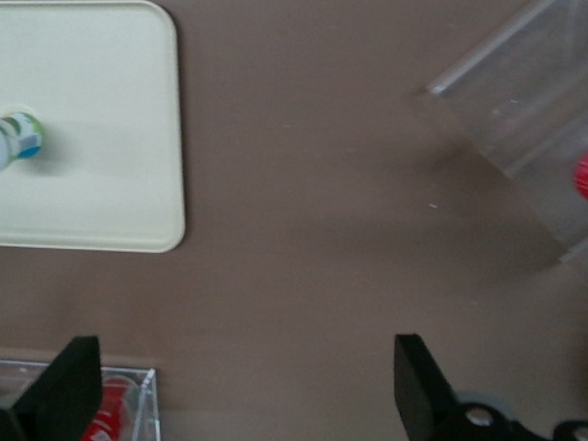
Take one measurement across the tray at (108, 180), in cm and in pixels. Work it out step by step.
Actual size ≈ 27.2 cm
Edges: (22, 1), (22, 245)
Size in pixels = 245 - 1 = 244 px
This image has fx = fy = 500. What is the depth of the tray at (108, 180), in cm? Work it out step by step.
Depth = focal length × actual size / size in pixels = 500 × 27.2 / 244 = 55.7 cm
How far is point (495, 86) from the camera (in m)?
0.49
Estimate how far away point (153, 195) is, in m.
0.55
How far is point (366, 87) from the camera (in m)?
0.50
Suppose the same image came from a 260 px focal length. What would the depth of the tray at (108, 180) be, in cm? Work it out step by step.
Depth = focal length × actual size / size in pixels = 260 × 27.2 / 244 = 29.0 cm
